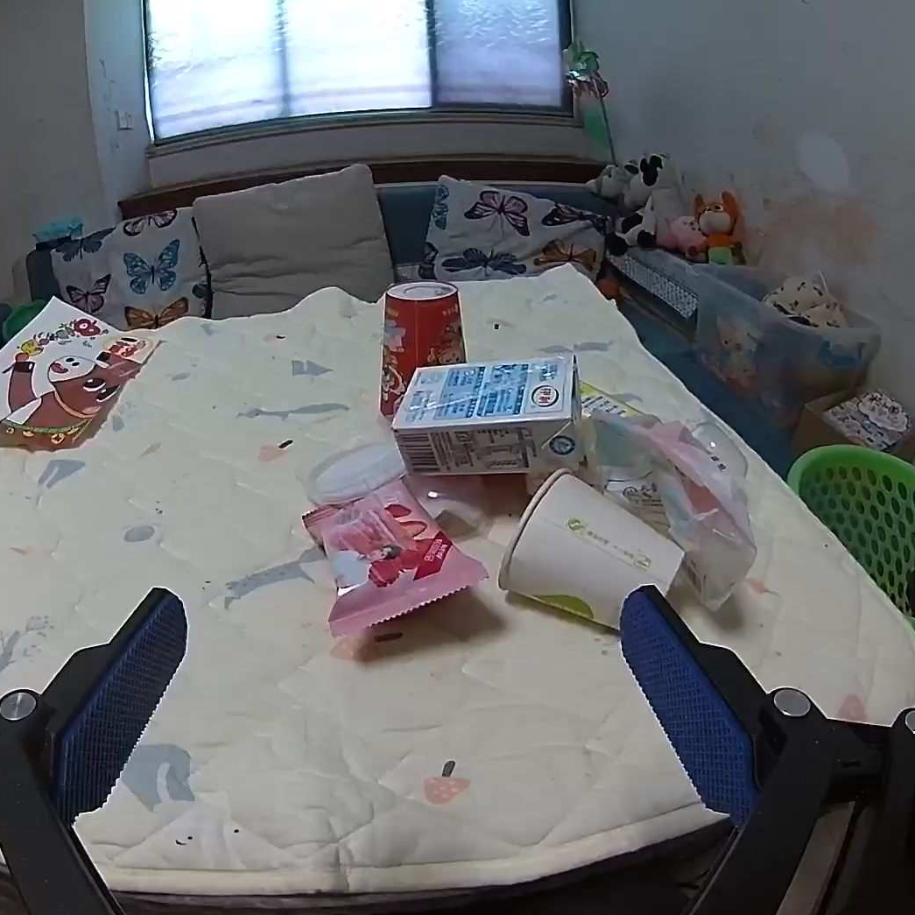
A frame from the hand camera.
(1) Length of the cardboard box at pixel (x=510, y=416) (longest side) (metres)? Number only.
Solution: 0.108
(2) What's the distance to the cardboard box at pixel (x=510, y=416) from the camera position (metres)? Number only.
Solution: 0.292
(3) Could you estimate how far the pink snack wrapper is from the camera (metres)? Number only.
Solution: 0.259
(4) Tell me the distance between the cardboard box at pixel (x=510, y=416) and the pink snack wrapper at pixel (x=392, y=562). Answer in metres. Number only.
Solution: 0.102
